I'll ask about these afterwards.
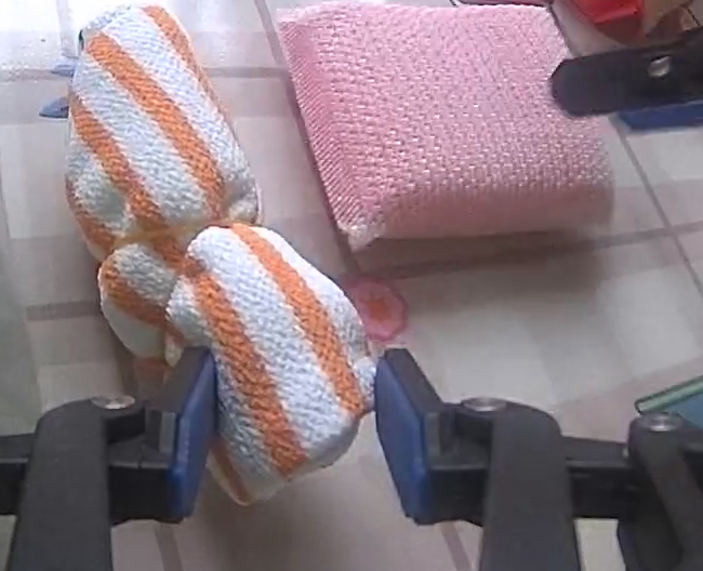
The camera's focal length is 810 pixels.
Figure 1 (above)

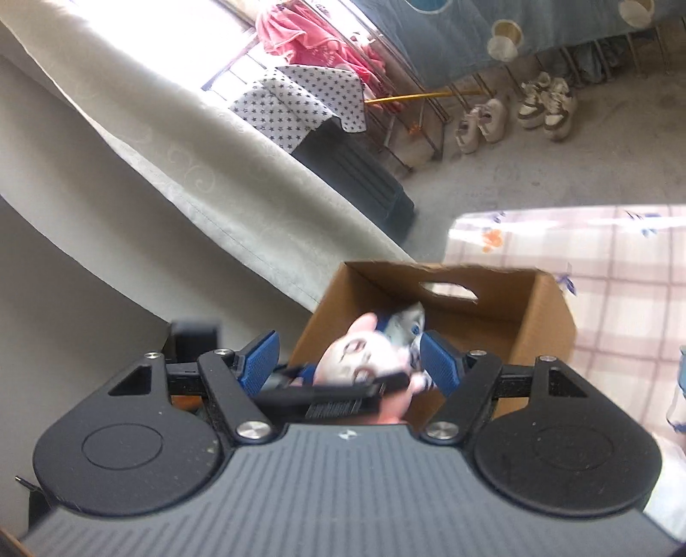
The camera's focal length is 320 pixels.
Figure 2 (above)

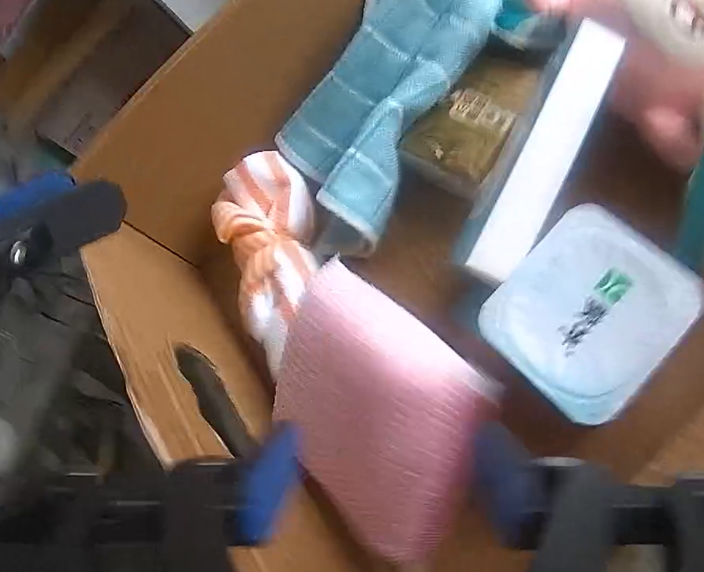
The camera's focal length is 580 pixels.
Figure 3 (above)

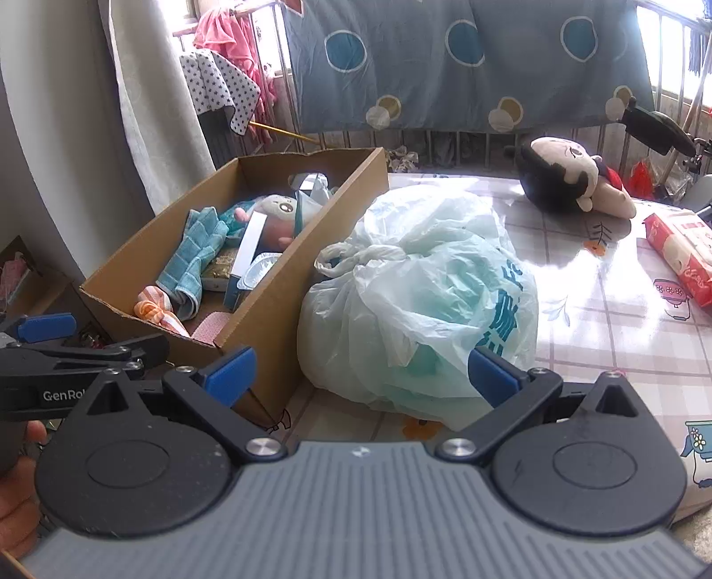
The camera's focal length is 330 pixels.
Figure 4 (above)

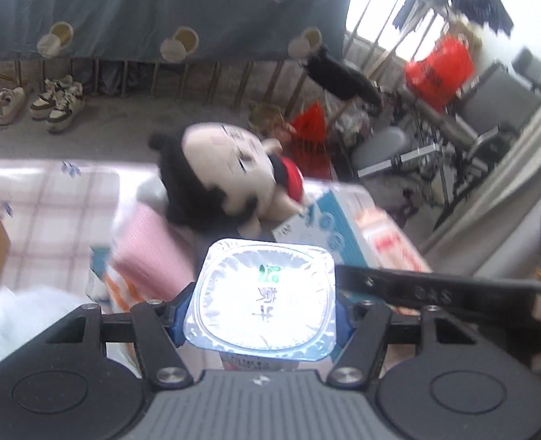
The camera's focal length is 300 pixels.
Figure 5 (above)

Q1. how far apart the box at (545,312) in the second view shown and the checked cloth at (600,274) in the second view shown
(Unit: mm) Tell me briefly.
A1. Estimated: 135 mm.

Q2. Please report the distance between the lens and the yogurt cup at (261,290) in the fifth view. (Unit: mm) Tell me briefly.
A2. Its depth is about 118 mm.

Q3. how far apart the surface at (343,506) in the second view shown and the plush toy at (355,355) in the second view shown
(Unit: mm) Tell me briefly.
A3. About 246 mm.

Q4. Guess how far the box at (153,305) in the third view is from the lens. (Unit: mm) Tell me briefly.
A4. About 268 mm from the camera.

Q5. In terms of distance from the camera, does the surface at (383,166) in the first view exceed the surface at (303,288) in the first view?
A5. yes

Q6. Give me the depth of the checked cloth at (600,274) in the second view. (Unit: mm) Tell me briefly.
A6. Depth: 271 mm.

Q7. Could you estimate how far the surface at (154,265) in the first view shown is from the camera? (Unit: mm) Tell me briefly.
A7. Somewhere near 156 mm.

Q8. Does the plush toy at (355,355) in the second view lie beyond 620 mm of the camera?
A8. no

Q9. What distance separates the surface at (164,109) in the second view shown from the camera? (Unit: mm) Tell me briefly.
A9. Approximately 572 mm.

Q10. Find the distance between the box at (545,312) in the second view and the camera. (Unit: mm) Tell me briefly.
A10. I'd say 217 mm.

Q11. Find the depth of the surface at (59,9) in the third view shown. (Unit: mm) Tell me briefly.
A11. Around 777 mm.

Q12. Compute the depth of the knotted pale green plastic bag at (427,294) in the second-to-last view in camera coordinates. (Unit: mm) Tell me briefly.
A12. 195 mm from the camera.

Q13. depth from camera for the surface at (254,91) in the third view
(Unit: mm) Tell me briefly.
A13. About 292 mm.

